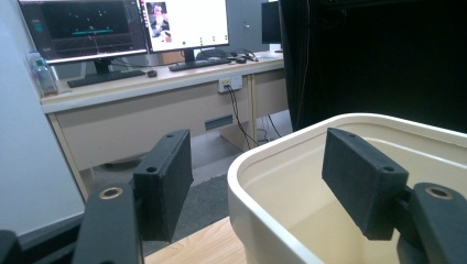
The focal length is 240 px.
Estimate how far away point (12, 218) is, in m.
1.19
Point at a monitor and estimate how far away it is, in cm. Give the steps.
Location: (185, 23)
Edges: (145, 30), (227, 30)
Size in the image = 227 - 145 = 82 px
Physical size ~ 58.4 cm
Distance from the camera = focal length * physical size / size in the image = 240 * 58.4 / 82 = 170.9 cm
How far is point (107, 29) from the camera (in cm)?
146.9
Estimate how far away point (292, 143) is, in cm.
19.8
